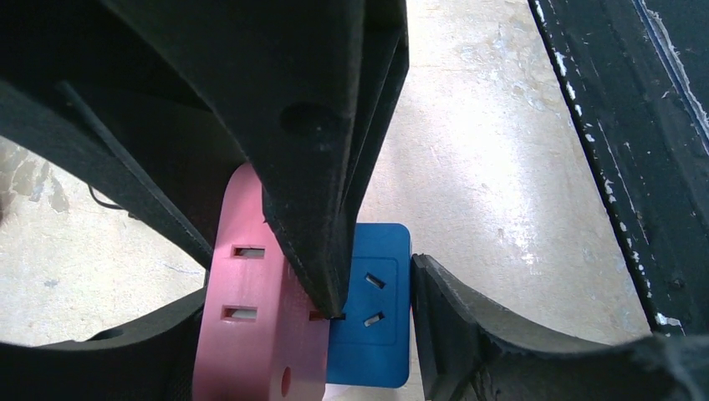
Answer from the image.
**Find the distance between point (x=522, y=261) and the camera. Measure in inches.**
approx. 8.3 in

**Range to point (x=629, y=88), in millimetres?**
approx. 228 mm

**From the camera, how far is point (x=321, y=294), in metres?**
approx. 0.089 m

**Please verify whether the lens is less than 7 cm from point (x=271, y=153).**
yes

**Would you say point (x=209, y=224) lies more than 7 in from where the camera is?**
no

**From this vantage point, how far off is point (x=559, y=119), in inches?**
approx. 9.1 in

